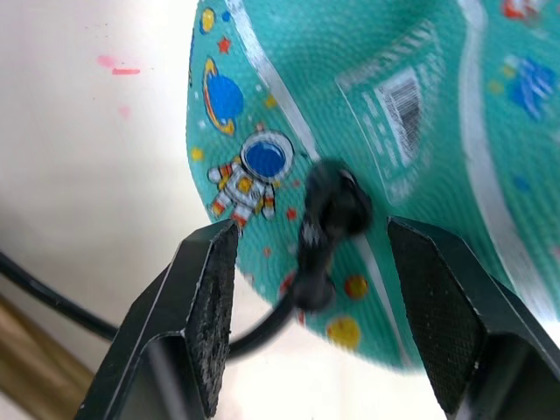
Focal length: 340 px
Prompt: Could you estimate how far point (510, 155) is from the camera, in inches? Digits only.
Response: 3.1

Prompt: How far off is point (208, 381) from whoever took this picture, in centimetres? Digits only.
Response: 6.9

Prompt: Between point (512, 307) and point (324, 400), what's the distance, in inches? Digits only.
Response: 7.0

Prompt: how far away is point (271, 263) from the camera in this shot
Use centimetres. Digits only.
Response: 13.5

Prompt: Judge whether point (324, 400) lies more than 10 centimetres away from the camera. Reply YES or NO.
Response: YES

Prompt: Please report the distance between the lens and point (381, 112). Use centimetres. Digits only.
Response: 11.5

